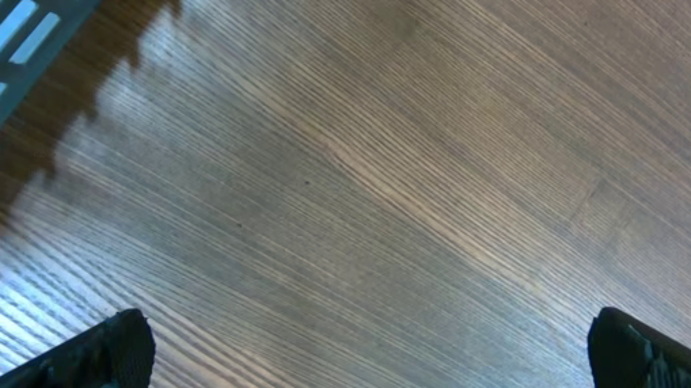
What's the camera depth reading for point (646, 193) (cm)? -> 29.5 cm
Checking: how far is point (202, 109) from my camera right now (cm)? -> 25.2 cm
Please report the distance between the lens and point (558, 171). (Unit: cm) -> 28.4 cm
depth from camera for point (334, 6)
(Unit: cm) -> 25.6 cm
